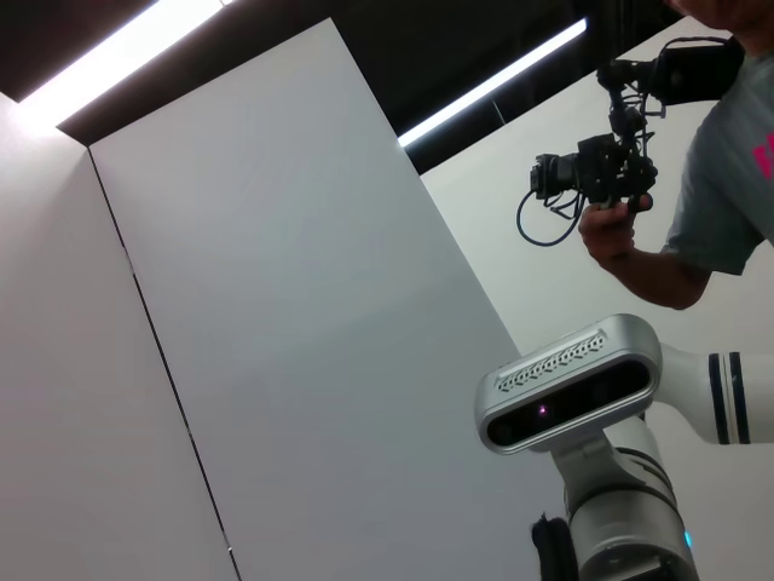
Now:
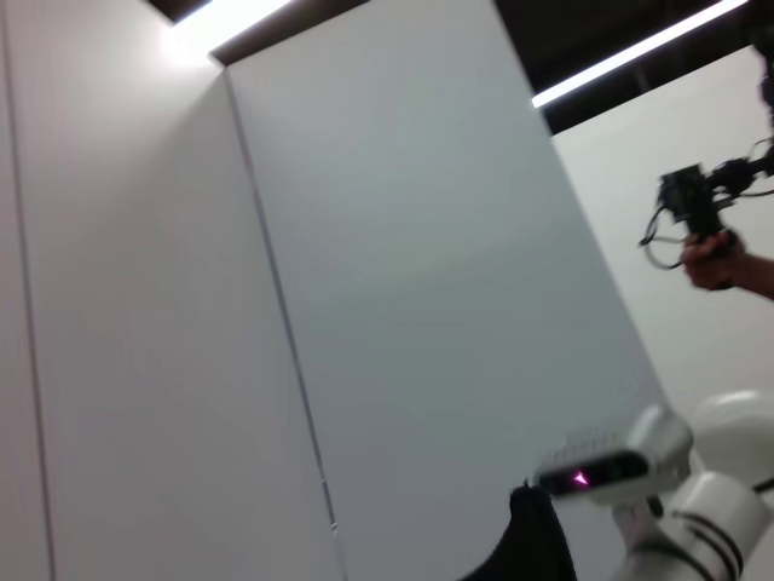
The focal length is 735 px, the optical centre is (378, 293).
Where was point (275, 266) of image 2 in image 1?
[165, 347]
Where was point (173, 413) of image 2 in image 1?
[72, 528]
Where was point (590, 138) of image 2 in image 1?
[459, 173]
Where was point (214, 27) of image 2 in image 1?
[69, 92]
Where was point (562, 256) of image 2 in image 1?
[456, 305]
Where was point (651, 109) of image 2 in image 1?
[510, 141]
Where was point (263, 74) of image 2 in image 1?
[131, 149]
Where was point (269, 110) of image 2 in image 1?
[141, 186]
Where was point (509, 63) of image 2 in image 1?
[381, 123]
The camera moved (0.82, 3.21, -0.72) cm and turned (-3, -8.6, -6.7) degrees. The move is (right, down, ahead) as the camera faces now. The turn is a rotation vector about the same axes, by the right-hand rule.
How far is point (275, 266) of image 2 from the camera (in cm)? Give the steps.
Same point in image 1: (165, 347)
Lens distortion: small
Corrected for the turn = (165, 347) rotated by (3, 8.6, 6.7) degrees = (278, 289)
Parallax in y = 289 - 266 = 23 px
Pixels from centre = 289 - 293 = -4 px
Depth = (focal length * move down - pixels from centre * move ahead) / parallax = (735 * 3.21 - (-4) * (-0.72)) / 23 = (2359.35 - 2.88) / 23 = 2356.47 / 23 = 102.5 cm
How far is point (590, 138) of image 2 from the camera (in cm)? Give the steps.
Same point in image 1: (459, 173)
Lens distortion: small
Corrected for the turn = (459, 173) rotated by (3, 8.6, 6.7) degrees = (591, 146)
Parallax in y = 146 - 138 = 8 px, too small to triangulate
Depth ~ 314.4 cm
